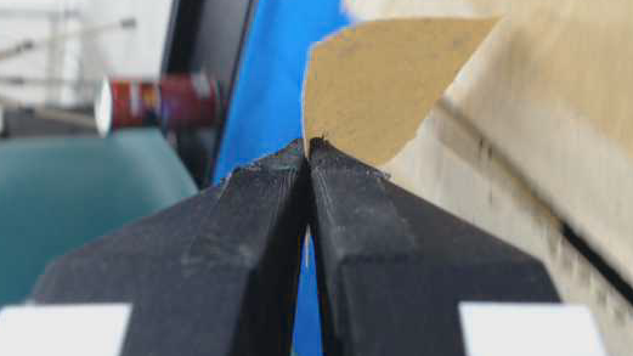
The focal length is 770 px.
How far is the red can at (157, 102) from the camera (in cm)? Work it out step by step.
True size ≈ 3.9 cm
Edge pixels: (156, 80), (159, 125)
Apparent size = √((159 − 156)² + (125 − 80)²) = 45 px
Distance from the camera = focal length × true size / apparent size = 770 × 3.9 / 45 = 66.7 cm
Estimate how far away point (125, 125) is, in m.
0.68
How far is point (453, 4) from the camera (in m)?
0.21
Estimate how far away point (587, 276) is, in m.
0.17
